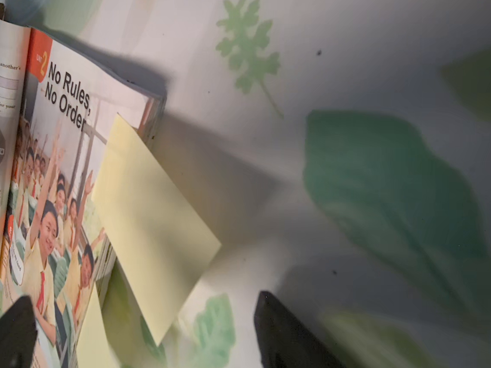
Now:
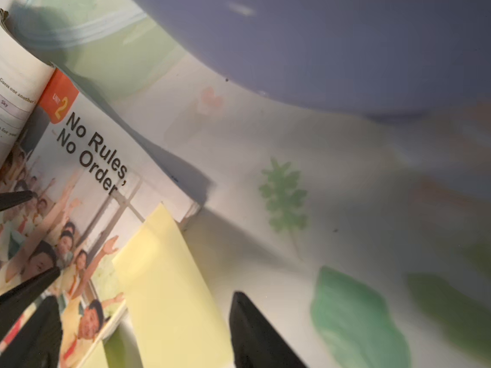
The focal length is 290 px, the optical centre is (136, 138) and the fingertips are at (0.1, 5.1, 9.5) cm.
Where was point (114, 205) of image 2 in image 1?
[86, 140]
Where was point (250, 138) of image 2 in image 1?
out of view
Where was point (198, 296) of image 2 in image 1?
[169, 201]
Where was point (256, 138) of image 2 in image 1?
out of view
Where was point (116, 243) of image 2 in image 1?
[92, 178]
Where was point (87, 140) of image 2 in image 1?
[62, 84]
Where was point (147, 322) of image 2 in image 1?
[127, 249]
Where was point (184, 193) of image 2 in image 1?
[138, 91]
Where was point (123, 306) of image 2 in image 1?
[105, 242]
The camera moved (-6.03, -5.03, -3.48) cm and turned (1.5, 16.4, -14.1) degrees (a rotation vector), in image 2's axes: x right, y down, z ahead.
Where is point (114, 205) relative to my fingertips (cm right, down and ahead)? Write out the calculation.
Match in image 1: (86, 140)
Lens distortion: small
Without the rotation = (86, 140) rotated by (-1.5, -16.4, 14.1) degrees = (-5, 124)
Shift in x = -5 - 114 = -119 px
Pixels from centre = -5 - 136 = -141 px
Depth = (focal length * move right - pixels from centre * move ahead) / shift = (290 * (-6.03) - (-141) * (-3.48)) / (-119) = (-1748.7 - 490.68) / (-119) = -2239.38 / (-119) = 18.8 cm
Right of the camera ~ -1.4 cm
Down from the camera ~ 4.1 cm
Offset = (right, down, depth) - fingertips = (-1.4, 4.1, 18.8) - (0.1, 5.1, 9.5) = (-1.5, -1.0, 9.3) cm
Between the fingers? no
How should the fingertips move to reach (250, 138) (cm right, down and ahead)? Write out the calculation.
Match in image 1: out of view, so can't triangulate
Depth ~ 16.1 cm
Right of the camera = (x - centre x) * depth / focal length = (250 - 136) * 16.1 / 290 = 6.3 cm
Down from the camera = (y - centre y) * depth / focal length = (138 - 138) * 16.1 / 290 = 0.0 cm
Offset = (right, down, depth) - fingertips = (6.3, 0.0, 16.1) - (0.1, 5.1, 9.5) = (6.2, -5.1, 6.6) cm
Between the fingers? no
